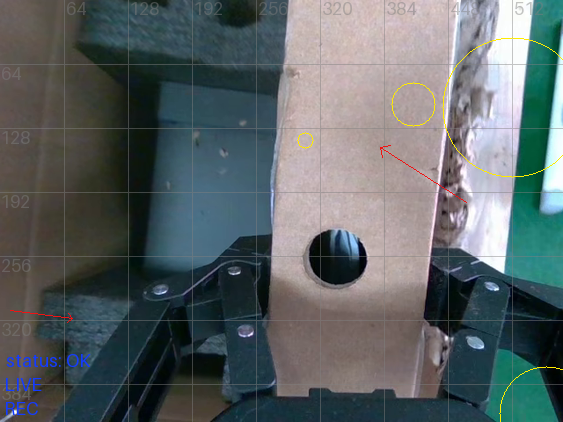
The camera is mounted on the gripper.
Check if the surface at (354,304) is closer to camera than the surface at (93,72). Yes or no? Yes.
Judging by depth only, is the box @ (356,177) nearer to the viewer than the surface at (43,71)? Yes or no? Yes.
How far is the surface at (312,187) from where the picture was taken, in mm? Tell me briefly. Relative to the camera, the surface at (312,187) sits at a depth of 117 mm.
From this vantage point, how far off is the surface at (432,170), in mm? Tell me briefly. The distance from the camera to the surface at (432,170) is 112 mm.
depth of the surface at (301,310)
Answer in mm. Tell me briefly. In this image, the depth of the surface at (301,310) is roughly 122 mm.
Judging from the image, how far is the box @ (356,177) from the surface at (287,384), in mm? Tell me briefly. Measured in 3D, the distance from the box @ (356,177) to the surface at (287,384) is 71 mm.
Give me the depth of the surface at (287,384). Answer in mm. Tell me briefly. From where the picture was taken, the surface at (287,384) is about 125 mm away.
